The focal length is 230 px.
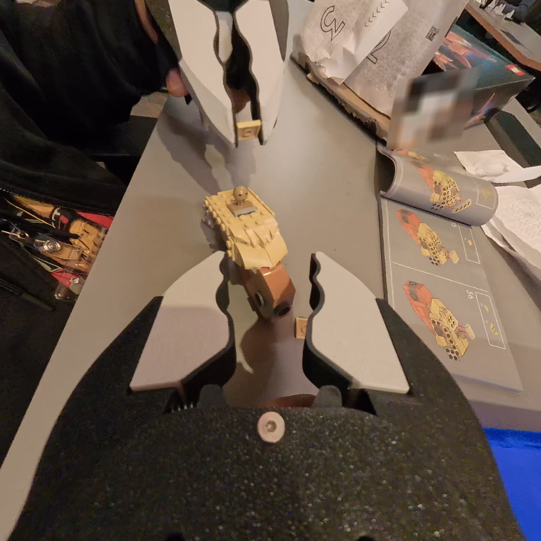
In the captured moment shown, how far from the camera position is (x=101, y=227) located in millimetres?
210

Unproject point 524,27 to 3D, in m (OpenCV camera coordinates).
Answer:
(2.280, -2.179, 2.035)

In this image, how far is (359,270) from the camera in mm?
220

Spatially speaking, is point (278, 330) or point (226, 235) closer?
point (226, 235)

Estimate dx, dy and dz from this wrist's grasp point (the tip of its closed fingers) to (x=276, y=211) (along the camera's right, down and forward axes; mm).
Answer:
(6, -51, 87)

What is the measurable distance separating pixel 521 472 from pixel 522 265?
0.23m

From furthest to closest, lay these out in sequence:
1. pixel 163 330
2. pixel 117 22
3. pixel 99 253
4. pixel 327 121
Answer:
pixel 327 121 → pixel 117 22 → pixel 99 253 → pixel 163 330

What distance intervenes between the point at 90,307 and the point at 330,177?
266mm

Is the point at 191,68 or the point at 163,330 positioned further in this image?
the point at 191,68

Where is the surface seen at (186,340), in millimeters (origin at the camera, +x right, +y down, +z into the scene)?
(-27, 23, 73)

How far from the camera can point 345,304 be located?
90mm

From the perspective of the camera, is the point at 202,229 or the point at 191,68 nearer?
the point at 191,68

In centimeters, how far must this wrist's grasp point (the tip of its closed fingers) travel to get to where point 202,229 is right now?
8.8

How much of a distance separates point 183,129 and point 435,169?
0.962 ft

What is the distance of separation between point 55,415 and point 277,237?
0.535 ft

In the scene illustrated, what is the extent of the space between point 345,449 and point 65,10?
1.224ft

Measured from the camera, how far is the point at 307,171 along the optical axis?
0.27 metres

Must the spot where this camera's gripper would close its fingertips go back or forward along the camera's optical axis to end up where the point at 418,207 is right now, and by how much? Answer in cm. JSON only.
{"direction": "forward", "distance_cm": 12.7}

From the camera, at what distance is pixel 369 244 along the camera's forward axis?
239 mm

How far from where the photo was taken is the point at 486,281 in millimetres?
248

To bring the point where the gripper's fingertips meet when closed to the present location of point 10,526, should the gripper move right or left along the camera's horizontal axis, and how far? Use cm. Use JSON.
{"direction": "left", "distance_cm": 12.1}

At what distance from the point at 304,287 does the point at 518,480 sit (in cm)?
20.3

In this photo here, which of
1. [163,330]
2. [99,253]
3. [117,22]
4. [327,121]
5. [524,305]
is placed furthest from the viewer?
[327,121]

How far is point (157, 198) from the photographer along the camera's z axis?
0.21 m

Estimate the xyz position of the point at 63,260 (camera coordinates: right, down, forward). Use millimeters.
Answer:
(-163, -8, 179)

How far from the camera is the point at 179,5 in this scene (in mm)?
141

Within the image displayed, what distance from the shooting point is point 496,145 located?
0.42 meters
